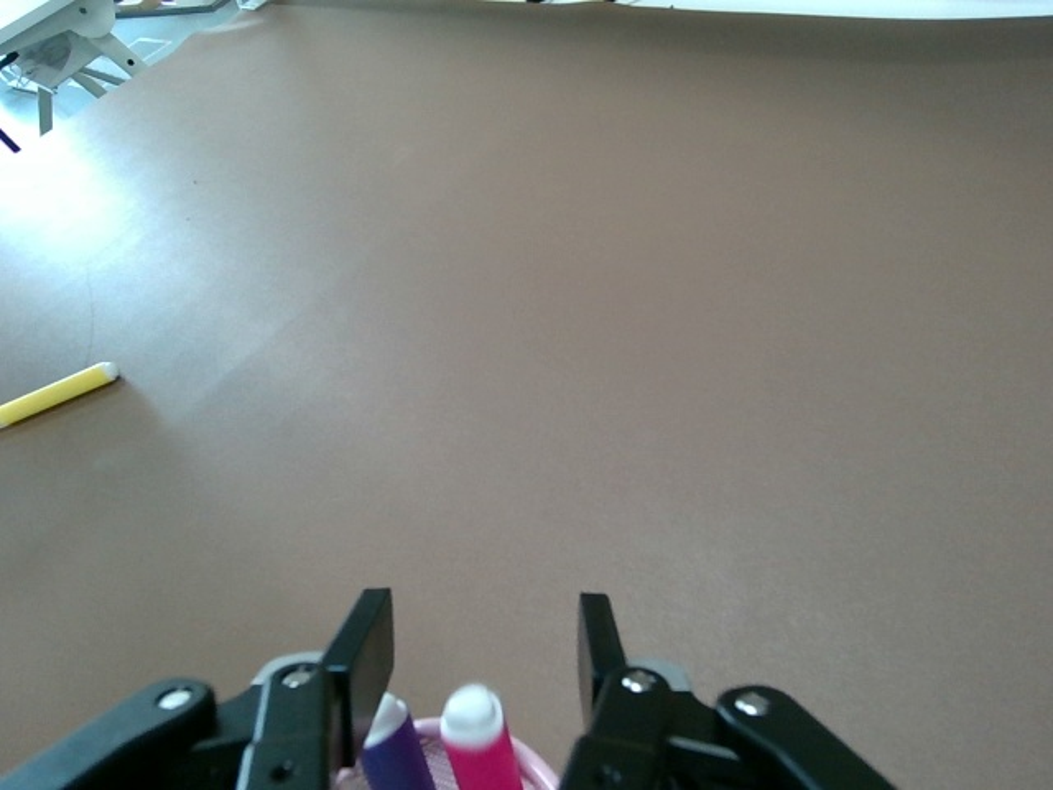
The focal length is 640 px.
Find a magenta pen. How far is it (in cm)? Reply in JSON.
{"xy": [473, 731], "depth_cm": 14.1}
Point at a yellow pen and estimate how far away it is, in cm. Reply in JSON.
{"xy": [101, 374], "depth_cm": 48.6}
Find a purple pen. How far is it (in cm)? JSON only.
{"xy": [392, 756], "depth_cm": 16.2}
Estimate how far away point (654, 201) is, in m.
0.44
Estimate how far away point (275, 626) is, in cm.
31.7
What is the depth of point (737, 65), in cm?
51.5
